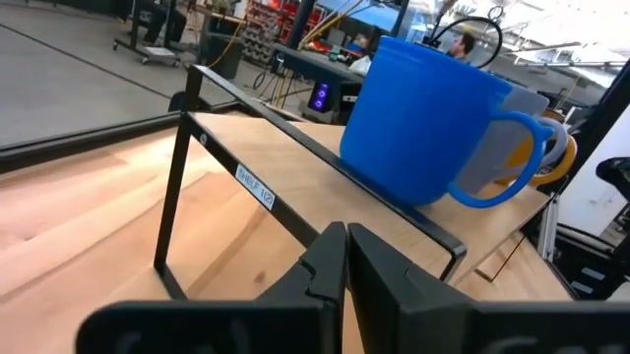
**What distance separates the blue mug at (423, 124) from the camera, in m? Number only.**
0.181

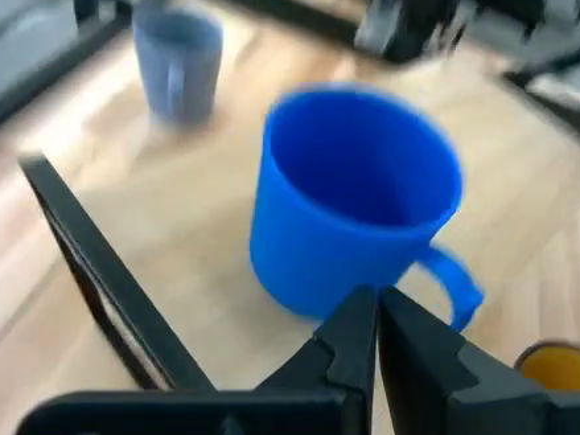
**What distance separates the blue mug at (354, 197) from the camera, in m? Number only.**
0.247

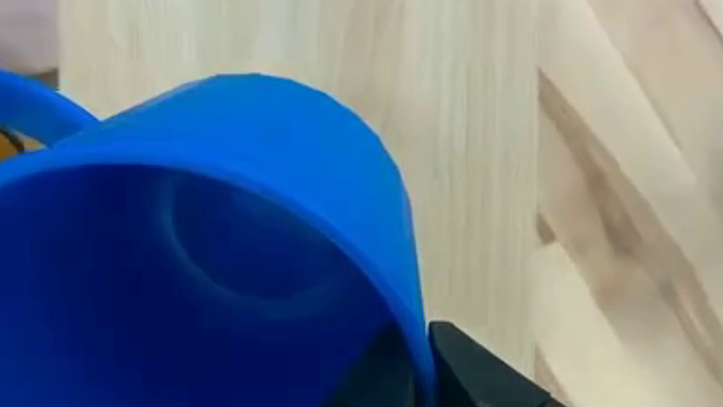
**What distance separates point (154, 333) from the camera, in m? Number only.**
0.144

